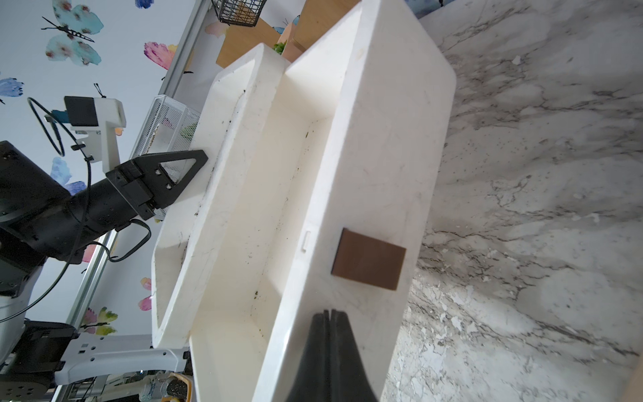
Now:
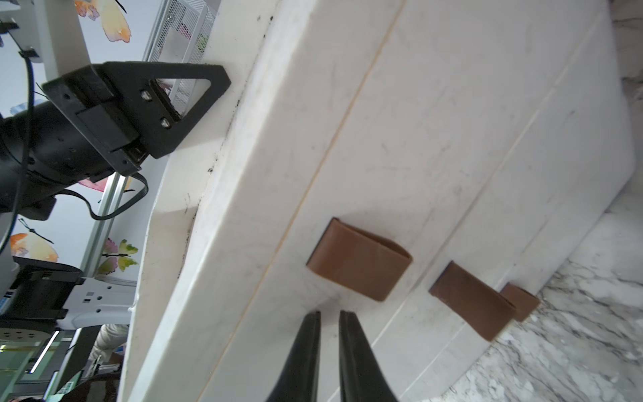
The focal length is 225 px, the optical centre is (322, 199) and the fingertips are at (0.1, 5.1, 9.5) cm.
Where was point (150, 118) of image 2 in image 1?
[160, 184]
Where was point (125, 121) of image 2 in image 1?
[146, 188]
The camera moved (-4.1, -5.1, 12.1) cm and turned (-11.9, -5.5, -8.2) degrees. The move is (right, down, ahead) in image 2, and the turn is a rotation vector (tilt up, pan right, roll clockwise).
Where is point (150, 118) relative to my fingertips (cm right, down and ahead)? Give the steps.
Same point in image 1: (160, 184)
Lens distortion: small
Corrected for the turn = (160, 184) rotated by (11.9, 5.5, 8.2) degrees = (191, 117)
Parallax in x = 191 - 150 = 41 px
Pixels from centre = 191 - 322 = -131 px
Depth = (focal length * move right - pixels from centre * move ahead) / parallax = (225 * (-4.1) - (-131) * 12.1) / 41 = (-922.5 - (-1585.1)) / 41 = 662.6 / 41 = 16.2 cm
Right of the camera ~ -12.4 cm
Down from the camera ~ -5.5 cm
From the fingertips = (right, down, depth) - fingertips = (-12.4, -5.5, 16.2) - (0.1, 5.1, 9.5) = (-12.5, -10.6, 6.7) cm
Between the fingers? no
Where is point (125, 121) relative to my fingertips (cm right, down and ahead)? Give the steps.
Same point in image 1: (146, 188)
Lens distortion: small
Corrected for the turn = (146, 188) rotated by (11.9, 5.5, 8.2) degrees = (178, 119)
Parallax in x = 178 - 125 = 53 px
Pixels from centre = 178 - 322 = -144 px
Depth = (focal length * move right - pixels from centre * move ahead) / parallax = (225 * (-4.1) - (-144) * 12.1) / 53 = (-922.5 - (-1742.4)) / 53 = 819.9 / 53 = 15.5 cm
Right of the camera ~ -13.7 cm
Down from the camera ~ -5.0 cm
From the fingertips = (right, down, depth) - fingertips = (-13.7, -5.0, 15.5) - (0.1, 5.1, 9.5) = (-13.8, -10.1, 6.0) cm
Between the fingers? no
